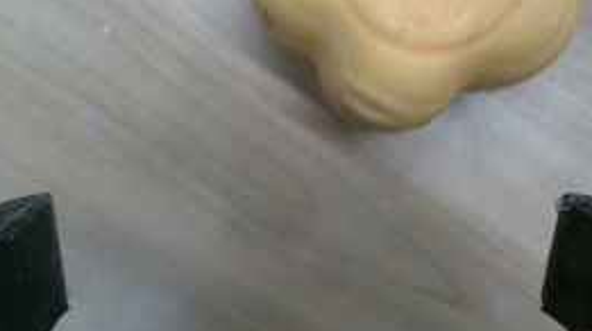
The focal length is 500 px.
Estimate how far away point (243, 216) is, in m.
0.129
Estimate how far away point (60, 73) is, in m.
0.123
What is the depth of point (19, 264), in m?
0.075
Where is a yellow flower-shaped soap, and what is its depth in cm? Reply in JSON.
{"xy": [427, 7], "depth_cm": 8.8}
